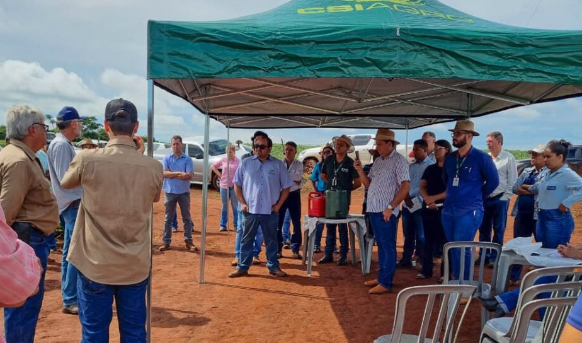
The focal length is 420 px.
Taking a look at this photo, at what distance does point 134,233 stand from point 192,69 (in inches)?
47.9

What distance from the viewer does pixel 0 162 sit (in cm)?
258

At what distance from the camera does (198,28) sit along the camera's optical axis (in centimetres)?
293

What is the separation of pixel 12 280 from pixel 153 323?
317cm

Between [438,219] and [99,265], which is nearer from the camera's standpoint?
[99,265]

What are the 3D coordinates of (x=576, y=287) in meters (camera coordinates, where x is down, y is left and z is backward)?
(0.63, -1.56, -2.34)

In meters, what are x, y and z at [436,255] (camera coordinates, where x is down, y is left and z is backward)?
(1.34, -2.33, -6.75)

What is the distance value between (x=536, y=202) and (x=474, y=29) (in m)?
2.86

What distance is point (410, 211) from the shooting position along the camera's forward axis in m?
6.15

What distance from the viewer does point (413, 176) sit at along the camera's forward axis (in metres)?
6.21

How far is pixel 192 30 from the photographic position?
2911 millimetres

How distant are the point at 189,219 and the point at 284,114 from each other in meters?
2.53

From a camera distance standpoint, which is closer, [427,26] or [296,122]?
[427,26]

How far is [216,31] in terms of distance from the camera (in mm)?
2948

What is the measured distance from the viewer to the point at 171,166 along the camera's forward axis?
721 centimetres

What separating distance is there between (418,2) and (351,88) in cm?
141

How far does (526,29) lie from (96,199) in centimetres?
335

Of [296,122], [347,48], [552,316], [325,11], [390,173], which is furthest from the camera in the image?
[296,122]

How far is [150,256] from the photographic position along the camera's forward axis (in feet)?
8.76

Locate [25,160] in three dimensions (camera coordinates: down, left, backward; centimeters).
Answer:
(-7, 169, -260)

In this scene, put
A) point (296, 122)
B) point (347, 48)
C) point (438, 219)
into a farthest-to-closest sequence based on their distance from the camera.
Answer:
point (296, 122)
point (438, 219)
point (347, 48)

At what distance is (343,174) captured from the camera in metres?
5.94

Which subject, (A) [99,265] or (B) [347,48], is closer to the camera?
(A) [99,265]
